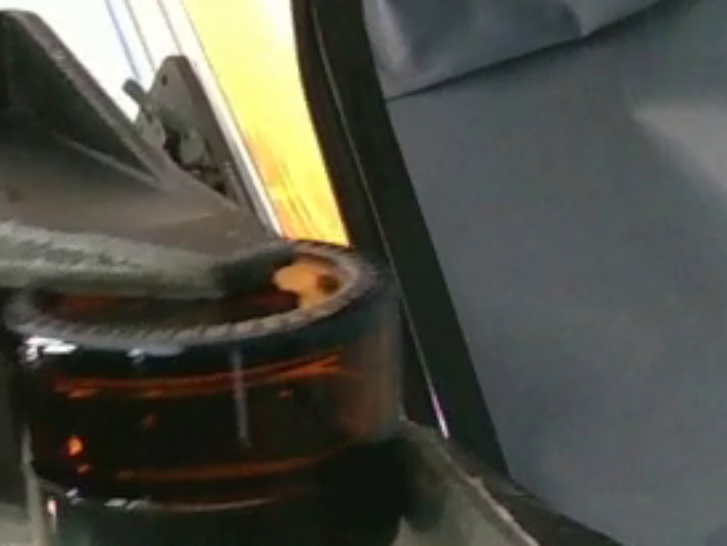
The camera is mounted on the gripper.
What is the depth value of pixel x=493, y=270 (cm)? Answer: 30.5 centimetres
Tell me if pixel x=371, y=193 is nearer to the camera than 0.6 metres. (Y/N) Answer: Y
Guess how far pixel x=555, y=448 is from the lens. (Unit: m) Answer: 0.287 metres
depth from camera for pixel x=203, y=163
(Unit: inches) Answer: 23.5 inches
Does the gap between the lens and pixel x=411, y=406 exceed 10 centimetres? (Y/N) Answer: Y
